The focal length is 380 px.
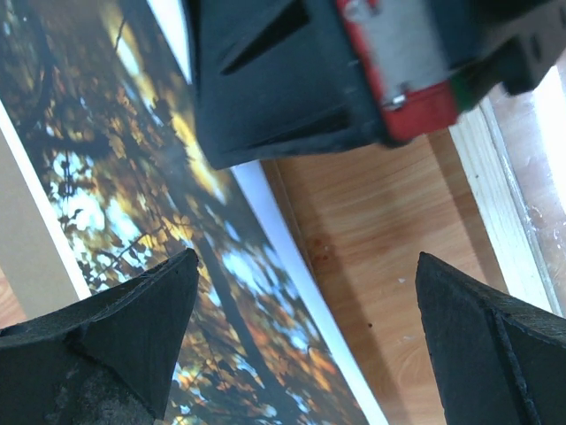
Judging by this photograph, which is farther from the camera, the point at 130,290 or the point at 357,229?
the point at 357,229

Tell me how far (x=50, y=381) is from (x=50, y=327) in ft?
0.053

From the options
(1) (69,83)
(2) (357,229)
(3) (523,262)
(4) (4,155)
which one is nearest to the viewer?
(3) (523,262)

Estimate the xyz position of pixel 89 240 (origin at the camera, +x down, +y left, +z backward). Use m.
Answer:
(0.022, 0.153, -0.314)

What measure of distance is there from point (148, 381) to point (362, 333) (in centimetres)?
17.1

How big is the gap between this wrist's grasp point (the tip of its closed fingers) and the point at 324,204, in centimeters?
9.3

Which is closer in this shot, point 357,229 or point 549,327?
point 549,327

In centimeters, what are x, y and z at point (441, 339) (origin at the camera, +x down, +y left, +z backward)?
(4.0, -5.0, -11.7)

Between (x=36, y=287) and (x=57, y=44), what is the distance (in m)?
0.220

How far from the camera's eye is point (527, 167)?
0.186 m

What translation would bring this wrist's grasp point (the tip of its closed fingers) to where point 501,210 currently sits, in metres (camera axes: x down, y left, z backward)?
(-0.020, -0.087, -0.011)

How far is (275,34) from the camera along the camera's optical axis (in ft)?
0.249

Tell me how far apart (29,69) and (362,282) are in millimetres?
279

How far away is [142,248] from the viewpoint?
11.41 inches

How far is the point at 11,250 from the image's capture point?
1.189 feet

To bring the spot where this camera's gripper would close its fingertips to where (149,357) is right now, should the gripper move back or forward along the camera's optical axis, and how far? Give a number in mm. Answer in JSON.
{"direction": "back", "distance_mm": 42}

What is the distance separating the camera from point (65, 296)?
351 millimetres

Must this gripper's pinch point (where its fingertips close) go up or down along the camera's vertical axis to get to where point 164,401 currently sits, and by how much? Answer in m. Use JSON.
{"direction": "down", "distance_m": 0.040}

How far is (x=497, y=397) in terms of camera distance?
0.271ft

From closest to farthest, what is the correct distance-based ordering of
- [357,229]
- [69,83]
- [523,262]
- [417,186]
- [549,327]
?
[549,327], [523,262], [417,186], [357,229], [69,83]

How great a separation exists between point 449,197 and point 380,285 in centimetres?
6.9

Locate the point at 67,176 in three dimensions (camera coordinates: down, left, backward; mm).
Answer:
(-27, 165, -304)

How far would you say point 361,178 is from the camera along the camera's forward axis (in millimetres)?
224

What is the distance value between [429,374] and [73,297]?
29.9cm

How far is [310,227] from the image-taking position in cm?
24.6

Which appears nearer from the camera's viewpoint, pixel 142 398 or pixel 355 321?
pixel 142 398

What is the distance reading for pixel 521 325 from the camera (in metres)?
0.078
